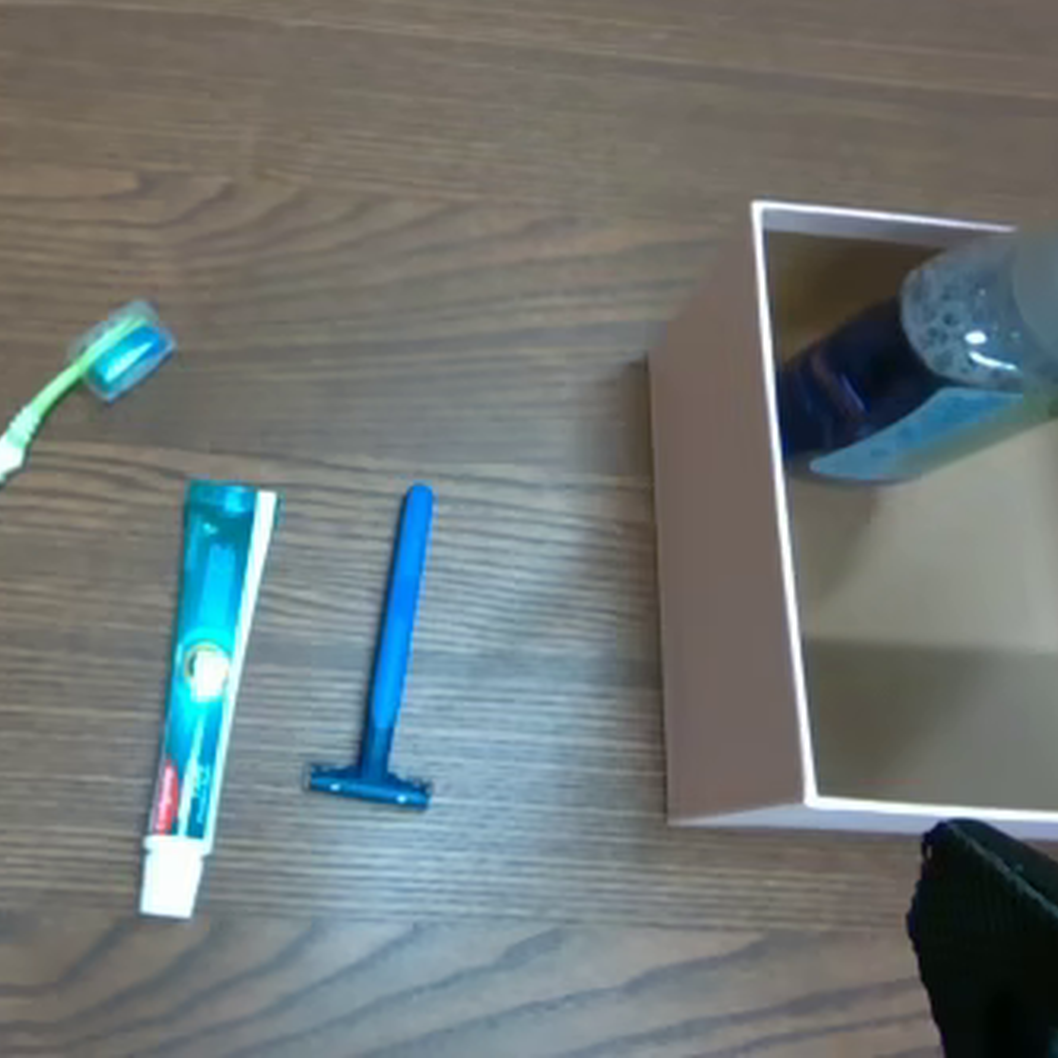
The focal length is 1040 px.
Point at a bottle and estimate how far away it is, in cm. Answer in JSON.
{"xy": [1030, 325], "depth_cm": 25.8}
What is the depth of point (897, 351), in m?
0.291
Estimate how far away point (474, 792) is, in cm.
35.3
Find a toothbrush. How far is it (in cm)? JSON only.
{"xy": [128, 344], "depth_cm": 38.4}
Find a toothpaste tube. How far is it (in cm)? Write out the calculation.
Pixel: (227, 538)
Endpoints: (162, 916), (234, 483)
Size in pixels = √((234 - 162)² + (916 - 483)²) = 439 px
Real size ≈ 14.6 cm
Depth = focal length × real size / size in pixels = 1040 × 14.6 / 439 = 34.6 cm
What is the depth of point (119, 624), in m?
0.359
